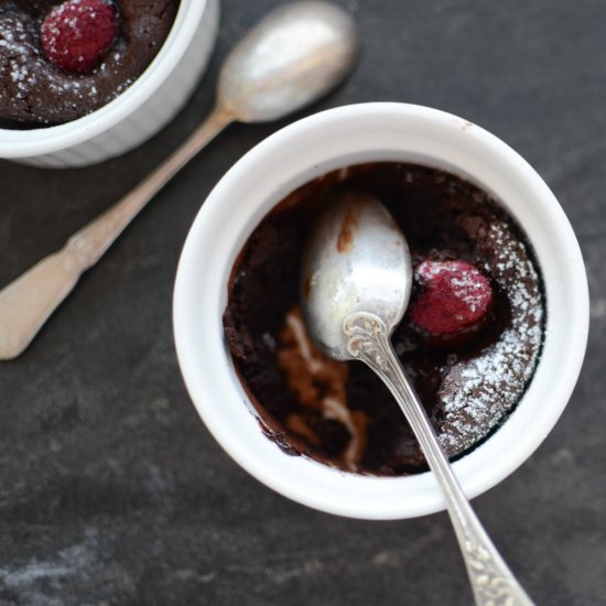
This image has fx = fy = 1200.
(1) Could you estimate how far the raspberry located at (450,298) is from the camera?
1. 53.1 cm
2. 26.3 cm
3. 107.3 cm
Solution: 2
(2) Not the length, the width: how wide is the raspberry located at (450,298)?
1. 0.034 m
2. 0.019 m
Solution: 2
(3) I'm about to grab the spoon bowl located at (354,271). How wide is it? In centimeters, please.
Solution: 2.5 cm
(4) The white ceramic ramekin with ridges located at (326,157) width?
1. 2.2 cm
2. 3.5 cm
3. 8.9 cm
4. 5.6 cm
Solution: 3
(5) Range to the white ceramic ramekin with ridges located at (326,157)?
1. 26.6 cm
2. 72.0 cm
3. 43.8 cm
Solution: 1
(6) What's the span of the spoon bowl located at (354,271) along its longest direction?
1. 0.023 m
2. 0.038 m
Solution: 2
